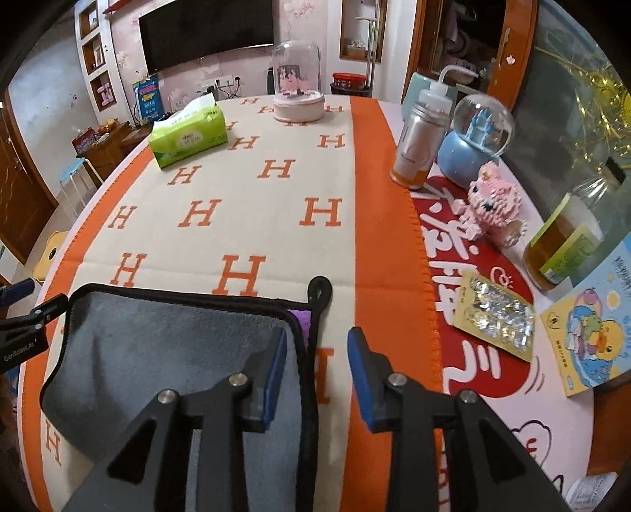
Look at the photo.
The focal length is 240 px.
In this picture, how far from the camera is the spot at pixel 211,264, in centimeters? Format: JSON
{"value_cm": 22.5}

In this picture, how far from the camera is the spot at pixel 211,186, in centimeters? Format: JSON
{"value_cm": 29.2}

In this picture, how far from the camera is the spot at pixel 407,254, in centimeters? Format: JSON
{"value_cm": 23.6}

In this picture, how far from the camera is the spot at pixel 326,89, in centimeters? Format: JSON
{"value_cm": 138.2}

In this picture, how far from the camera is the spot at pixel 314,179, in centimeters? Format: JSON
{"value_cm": 29.8}

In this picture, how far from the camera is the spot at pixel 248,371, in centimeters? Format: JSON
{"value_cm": 7.9}

